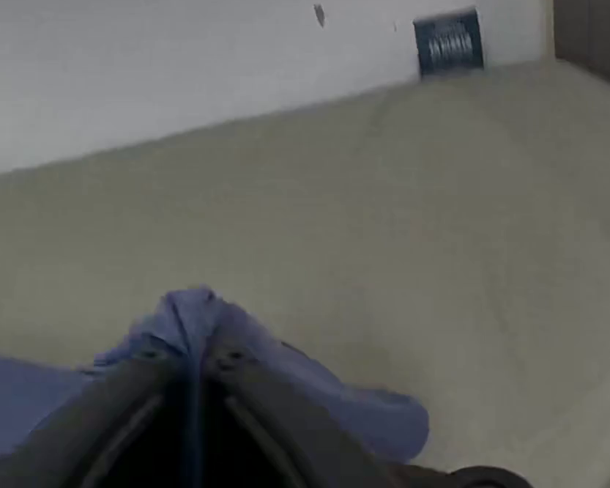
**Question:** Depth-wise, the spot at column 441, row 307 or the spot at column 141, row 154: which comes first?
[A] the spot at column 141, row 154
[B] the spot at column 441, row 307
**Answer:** B

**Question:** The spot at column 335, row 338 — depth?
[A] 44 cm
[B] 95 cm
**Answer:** A

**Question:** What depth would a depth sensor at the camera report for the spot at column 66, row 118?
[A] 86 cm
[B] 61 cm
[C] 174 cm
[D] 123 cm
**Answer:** A

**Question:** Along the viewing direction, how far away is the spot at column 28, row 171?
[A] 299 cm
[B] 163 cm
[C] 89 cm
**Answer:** C

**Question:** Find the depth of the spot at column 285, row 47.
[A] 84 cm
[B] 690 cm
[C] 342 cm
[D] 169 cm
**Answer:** A

